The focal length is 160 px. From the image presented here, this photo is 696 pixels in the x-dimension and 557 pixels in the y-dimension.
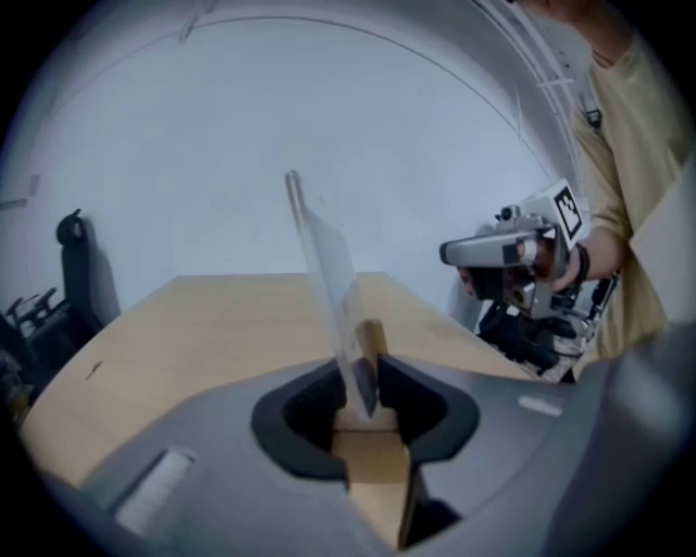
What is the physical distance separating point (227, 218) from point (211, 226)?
81 mm

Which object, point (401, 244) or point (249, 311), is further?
point (401, 244)

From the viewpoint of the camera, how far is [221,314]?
0.349 m

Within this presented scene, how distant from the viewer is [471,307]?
113.0 centimetres

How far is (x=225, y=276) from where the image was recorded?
22.76 inches

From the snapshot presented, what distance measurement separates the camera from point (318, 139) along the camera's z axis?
53.9 cm

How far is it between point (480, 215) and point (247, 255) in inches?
52.67

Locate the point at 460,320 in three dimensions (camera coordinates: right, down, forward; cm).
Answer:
(85.0, 34.6, 114.1)

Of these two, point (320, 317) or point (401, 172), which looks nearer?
point (320, 317)

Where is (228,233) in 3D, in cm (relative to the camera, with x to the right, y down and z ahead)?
(-50.1, -17.6, 55.9)

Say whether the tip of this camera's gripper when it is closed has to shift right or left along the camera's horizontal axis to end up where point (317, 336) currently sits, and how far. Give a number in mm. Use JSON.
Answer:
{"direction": "left", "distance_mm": 85}

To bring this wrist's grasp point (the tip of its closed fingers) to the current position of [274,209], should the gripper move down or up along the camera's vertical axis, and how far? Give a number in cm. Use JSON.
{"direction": "up", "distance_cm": 32.1}

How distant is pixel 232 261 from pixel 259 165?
0.402m

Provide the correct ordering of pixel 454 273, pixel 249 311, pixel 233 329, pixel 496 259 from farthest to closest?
1. pixel 454 273
2. pixel 249 311
3. pixel 233 329
4. pixel 496 259

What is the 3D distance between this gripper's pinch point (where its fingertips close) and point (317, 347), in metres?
0.226

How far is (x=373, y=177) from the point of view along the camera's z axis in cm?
65.8

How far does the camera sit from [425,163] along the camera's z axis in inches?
27.34

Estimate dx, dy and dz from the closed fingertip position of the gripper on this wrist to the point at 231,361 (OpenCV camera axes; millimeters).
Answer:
(-224, 98, 123)

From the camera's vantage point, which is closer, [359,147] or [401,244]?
[359,147]

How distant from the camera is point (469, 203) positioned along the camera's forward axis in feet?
2.735

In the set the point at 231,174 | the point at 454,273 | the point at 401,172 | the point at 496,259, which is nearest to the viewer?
the point at 496,259

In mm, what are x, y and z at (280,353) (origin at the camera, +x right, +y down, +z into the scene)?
(-137, 144, 277)

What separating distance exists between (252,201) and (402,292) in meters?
0.675

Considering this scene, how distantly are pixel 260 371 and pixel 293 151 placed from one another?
0.720m

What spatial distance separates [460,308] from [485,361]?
0.977m

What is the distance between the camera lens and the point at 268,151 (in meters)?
0.501

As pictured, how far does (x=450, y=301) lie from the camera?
1046 mm
